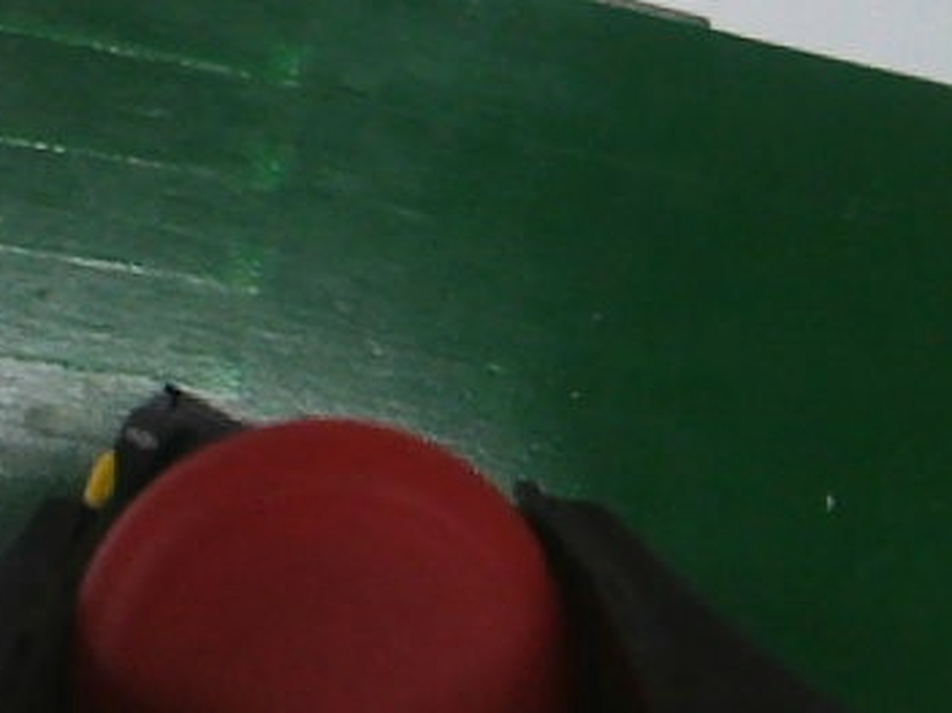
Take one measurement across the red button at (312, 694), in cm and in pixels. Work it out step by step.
Real size ~ 3.7 cm
Edge pixels: (74, 694), (565, 694)
Apparent size = 565 - 74 = 491 px
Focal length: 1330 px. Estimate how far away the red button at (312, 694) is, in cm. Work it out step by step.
Distance = focal length * real size / apparent size = 1330 * 3.7 / 491 = 10.0 cm
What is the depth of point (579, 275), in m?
0.190
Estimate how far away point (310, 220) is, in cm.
18.6
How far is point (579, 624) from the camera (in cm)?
10.7
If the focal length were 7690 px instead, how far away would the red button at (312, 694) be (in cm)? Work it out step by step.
Distance = focal length * real size / apparent size = 7690 * 3.7 / 491 = 57.9 cm
